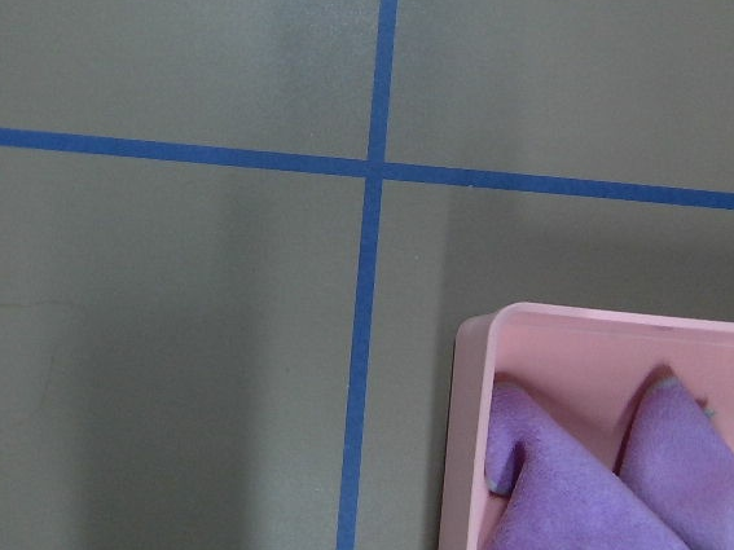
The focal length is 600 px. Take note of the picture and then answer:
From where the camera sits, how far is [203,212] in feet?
1.101

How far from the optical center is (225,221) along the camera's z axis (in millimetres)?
336

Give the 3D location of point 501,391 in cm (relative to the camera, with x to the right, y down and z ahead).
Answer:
(7.3, 6.3, 32.6)

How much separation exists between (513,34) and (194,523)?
33.2 centimetres

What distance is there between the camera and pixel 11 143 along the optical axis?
33.0 centimetres

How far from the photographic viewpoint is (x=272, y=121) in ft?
1.114

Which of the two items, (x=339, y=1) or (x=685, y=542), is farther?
(x=339, y=1)

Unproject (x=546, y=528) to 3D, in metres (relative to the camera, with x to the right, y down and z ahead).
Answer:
(0.086, 0.122, 0.291)

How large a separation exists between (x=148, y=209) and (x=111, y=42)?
9.8cm

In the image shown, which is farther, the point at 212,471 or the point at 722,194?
the point at 722,194

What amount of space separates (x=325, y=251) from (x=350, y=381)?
7.4 cm

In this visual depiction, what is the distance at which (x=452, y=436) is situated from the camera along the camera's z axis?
324 mm

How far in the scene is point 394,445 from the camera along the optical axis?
1.109 ft

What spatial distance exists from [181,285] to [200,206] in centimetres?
4.5

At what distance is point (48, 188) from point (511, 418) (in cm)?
28.1

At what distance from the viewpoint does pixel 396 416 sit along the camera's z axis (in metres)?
0.339

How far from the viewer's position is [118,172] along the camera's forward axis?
0.333 m

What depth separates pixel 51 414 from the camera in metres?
0.327

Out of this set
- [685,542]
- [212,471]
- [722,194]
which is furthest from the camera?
[722,194]

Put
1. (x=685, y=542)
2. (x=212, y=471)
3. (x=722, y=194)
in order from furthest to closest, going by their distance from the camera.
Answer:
(x=722, y=194) → (x=212, y=471) → (x=685, y=542)

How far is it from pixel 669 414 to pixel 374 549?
177 mm

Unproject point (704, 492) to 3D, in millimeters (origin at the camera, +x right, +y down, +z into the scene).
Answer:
(164, 105, 292)

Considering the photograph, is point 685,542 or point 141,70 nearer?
point 685,542
